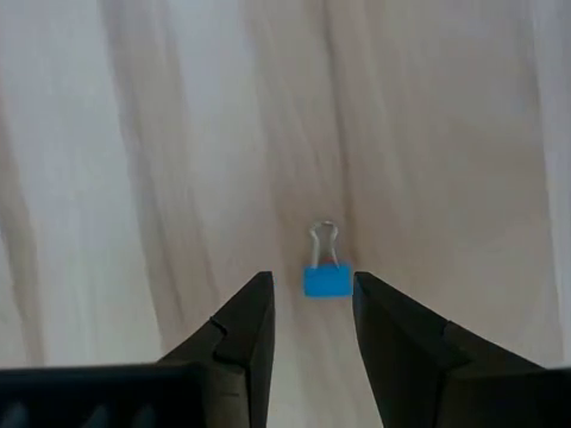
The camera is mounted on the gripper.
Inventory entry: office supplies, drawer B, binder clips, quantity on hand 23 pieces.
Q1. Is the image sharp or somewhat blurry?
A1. Somewhat blurry

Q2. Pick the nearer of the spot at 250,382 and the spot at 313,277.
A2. spot at 250,382

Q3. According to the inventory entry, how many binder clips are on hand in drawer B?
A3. There are 23 pieces on hand in drawer B.

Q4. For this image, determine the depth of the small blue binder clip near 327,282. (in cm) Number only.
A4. 12.7

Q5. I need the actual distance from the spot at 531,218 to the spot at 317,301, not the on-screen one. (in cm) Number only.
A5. 7.5

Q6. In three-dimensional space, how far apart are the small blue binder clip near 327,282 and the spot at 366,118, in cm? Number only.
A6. 5.5

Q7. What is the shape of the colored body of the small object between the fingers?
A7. Roughly rectangular

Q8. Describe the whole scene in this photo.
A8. A small blue binder clip with a silver-colored wire handle lies on a pale surface with a wood-grain pattern. The black fingers of a gripper reach in from the bottom of the view, one on each side of the clip.

